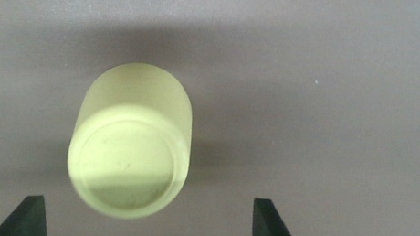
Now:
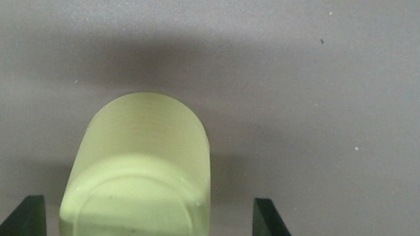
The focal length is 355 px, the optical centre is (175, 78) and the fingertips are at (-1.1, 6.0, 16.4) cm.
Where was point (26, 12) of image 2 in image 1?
[12, 12]
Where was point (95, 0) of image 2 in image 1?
out of view
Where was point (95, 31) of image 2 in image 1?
[74, 18]
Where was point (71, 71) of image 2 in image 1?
[60, 56]
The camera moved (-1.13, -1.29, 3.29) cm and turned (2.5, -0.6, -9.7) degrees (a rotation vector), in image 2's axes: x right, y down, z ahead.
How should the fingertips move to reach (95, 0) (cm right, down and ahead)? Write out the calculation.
Match in image 1: out of view, so can't triangulate
Depth ≈ 19.7 cm
Right of the camera = (x - centre x) × depth / focal length = (95 - 175) × 19.7 / 355 = -4.4 cm
Down from the camera = (y - centre y) × depth / focal length = (0 - 78) × 19.7 / 355 = -4.3 cm
Offset = (right, down, depth) - fingertips = (-4.4, -4.3, 19.7) - (-1.1, 6.0, 16.4) = (-3.3, -10.3, 3.3) cm
Between the fingers? no
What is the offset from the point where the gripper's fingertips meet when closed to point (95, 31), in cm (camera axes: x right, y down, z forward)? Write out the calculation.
Match in image 1: (74, 18)
Lens distortion: small
Corrected for the turn = (74, 18) rotated by (-2.5, 0.6, 9.7) degrees = (89, 18)
Disparity in y = 18 - 31 = -13 px
Pixels from centre = 18 - 78 = -60 px
Depth = (focal length × move down - pixels from centre × move ahead) / disparity = (355 × (-1.29) - (-60) × 3.29) / (-13) = (-457.95 - (-197.4)) / (-13) = -260.55 / (-13) = 20.0 cm
Right of the camera = (x - centre x) × depth / focal length = (95 - 175) × 20.0 / 355 = -4.5 cm
Down from the camera = (y - centre y) × depth / focal length = (31 - 78) × 20.0 / 355 = -2.6 cm
Offset = (right, down, depth) - fingertips = (-4.5, -2.6, 20.0) - (-1.1, 6.0, 16.4) = (-3.4, -8.6, 3.6) cm
Between the fingers? no
